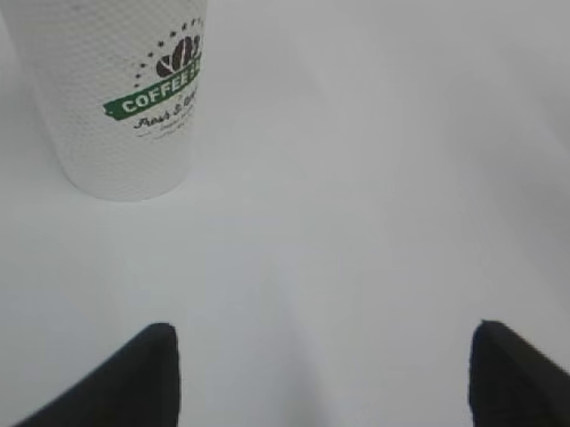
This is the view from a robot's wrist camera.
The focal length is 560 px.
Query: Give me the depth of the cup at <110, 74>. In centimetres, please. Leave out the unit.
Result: 19.8
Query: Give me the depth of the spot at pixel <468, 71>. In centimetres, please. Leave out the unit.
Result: 36.6
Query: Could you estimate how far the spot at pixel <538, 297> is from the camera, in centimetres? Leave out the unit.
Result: 24.2
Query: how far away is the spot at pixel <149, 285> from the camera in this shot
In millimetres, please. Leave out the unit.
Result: 227
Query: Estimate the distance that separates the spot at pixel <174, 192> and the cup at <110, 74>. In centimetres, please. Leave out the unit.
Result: 7.6
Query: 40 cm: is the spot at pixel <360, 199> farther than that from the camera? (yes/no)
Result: no
